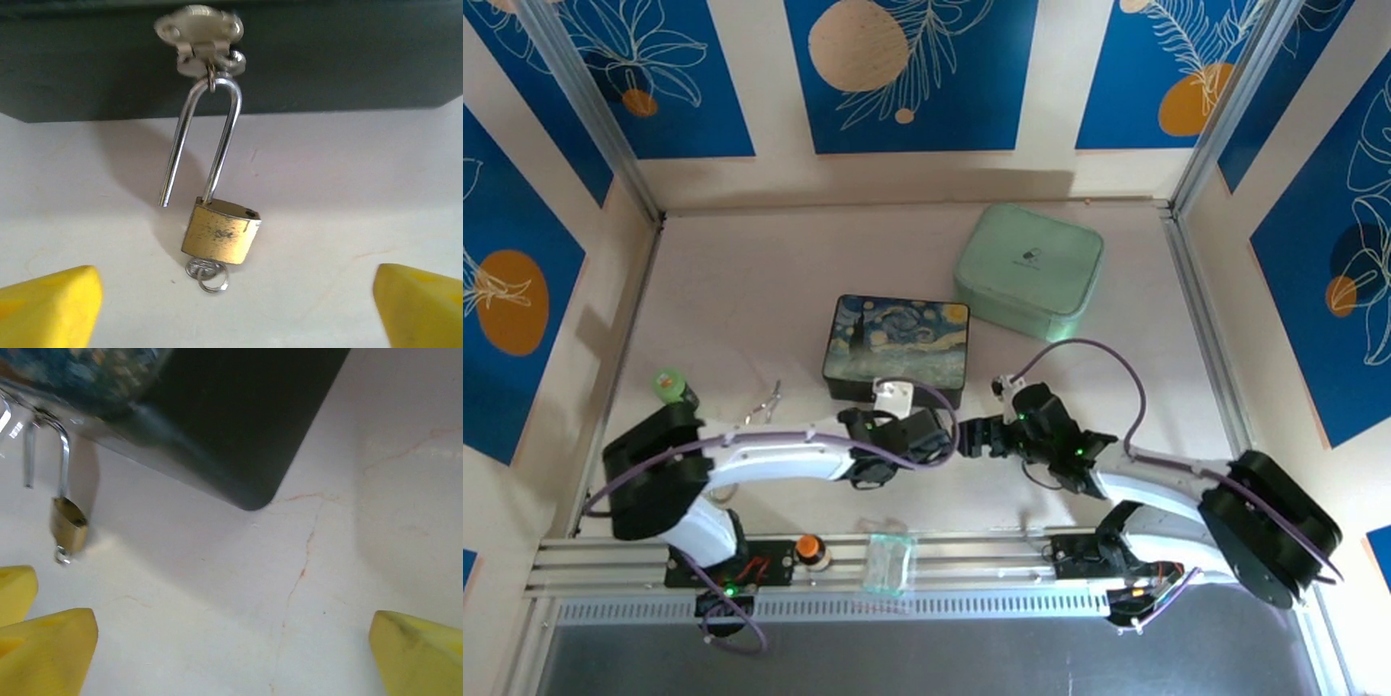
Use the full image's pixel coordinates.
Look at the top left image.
Q1. Along the gripper's pointing direction, how far is the fingertip plane from the dark box at (326, 65)?
A1. about 0.038 m

Q2. Along the gripper's pointing direction, how far is the fingertip plane from the padlock at (220, 234)?
A2. about 0.032 m

Q3. how much to nudge the hand left or right for the padlock at (220, 234)
A3. left by 0.007 m

Q4. In the left-right direction, how far is the dark box at (326, 65) from the fingers?
A4. right by 0.032 m

Q5. What's the image-vertical offset of the dark box at (326, 65) from the gripper's line in the wrist camera?
A5. up by 0.063 m

